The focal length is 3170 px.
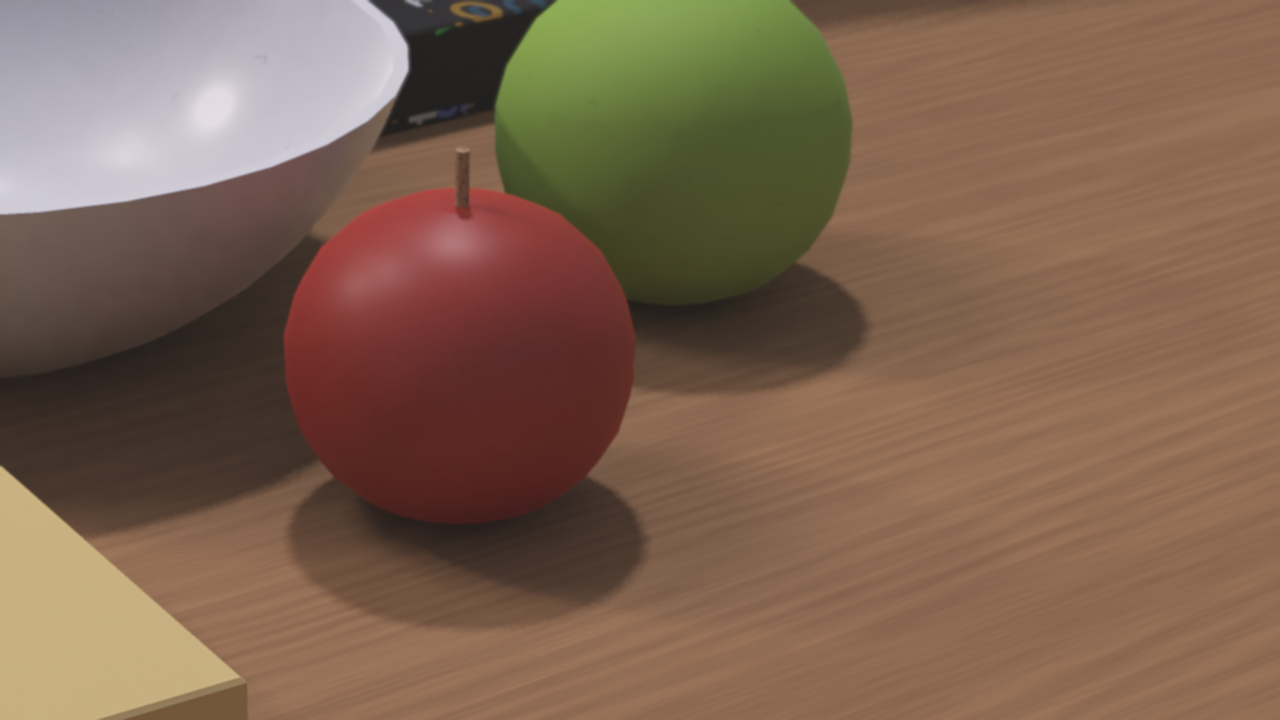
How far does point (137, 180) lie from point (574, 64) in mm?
116

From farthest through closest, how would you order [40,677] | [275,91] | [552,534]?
[275,91] > [552,534] > [40,677]

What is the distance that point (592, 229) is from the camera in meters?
0.628

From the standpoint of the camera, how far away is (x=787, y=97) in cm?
62.5

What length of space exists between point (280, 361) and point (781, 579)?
0.422ft

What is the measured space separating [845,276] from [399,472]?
0.542 ft

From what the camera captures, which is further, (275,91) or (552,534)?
(275,91)

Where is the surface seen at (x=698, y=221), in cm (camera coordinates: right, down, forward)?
(1.2, -2.7, 62.3)

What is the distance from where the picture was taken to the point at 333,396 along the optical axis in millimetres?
538

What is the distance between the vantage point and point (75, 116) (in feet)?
2.291

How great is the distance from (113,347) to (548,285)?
10.8cm

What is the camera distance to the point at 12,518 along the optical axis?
49.8 cm

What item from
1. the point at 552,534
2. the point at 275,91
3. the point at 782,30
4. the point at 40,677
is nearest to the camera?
the point at 40,677

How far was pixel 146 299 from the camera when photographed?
1.917ft

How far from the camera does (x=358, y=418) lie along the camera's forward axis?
53.7cm

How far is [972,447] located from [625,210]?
0.083 metres

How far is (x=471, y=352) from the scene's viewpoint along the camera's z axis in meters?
0.530

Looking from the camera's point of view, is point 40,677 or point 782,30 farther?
point 782,30

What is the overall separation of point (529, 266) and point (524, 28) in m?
0.233

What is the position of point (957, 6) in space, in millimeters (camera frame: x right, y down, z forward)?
(86, -95, 854)

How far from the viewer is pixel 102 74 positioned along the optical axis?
701 millimetres

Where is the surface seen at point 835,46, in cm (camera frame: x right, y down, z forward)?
(5.1, -8.1, 81.9)
